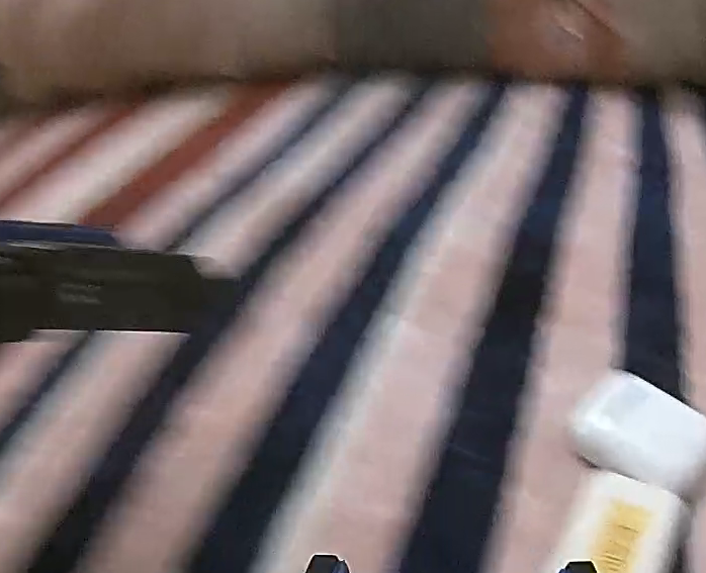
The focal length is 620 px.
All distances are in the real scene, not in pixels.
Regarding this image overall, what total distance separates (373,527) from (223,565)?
54mm

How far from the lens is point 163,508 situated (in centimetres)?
21.5

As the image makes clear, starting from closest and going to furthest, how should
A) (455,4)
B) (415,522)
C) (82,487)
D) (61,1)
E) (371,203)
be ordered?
(415,522) → (82,487) → (371,203) → (455,4) → (61,1)

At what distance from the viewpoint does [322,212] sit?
0.379 meters

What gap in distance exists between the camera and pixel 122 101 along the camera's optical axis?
650 millimetres

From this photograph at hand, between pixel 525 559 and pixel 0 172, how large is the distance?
0.597 meters

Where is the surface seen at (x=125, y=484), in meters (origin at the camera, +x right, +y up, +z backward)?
(-0.091, -0.073, -0.225)

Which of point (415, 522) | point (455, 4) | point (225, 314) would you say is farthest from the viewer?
point (455, 4)

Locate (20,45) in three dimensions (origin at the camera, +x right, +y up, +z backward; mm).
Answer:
(-388, 296, -614)

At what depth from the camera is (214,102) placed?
0.596m

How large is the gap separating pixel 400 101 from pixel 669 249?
297 mm

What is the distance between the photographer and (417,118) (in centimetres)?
50.3

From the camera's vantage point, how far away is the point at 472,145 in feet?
1.467

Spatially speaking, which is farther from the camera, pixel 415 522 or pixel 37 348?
pixel 37 348

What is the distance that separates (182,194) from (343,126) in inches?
5.76

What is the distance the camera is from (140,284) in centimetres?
13.3

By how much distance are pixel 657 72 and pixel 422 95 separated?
0.729 ft

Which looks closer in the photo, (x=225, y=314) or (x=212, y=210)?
(x=225, y=314)

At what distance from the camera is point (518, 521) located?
0.193 metres

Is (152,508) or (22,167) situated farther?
(22,167)

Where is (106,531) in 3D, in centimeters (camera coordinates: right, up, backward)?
(-9.6, -8.6, -20.9)

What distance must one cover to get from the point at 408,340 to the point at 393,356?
12 millimetres

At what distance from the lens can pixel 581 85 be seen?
0.551 meters
